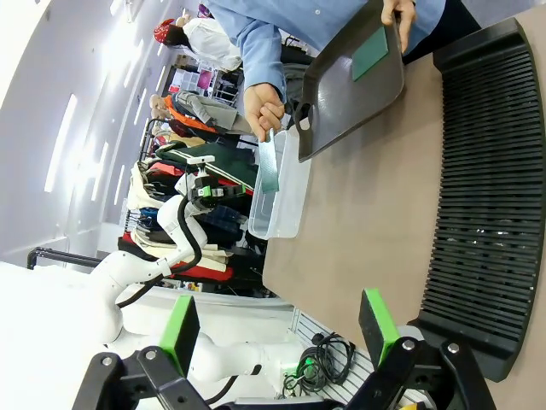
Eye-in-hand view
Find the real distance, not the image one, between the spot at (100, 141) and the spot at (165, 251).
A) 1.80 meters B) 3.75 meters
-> B
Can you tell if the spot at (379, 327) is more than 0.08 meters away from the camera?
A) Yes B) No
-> A
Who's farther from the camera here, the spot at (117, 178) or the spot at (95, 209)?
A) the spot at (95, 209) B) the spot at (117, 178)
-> B
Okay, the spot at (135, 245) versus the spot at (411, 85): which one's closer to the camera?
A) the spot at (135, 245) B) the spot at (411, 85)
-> B
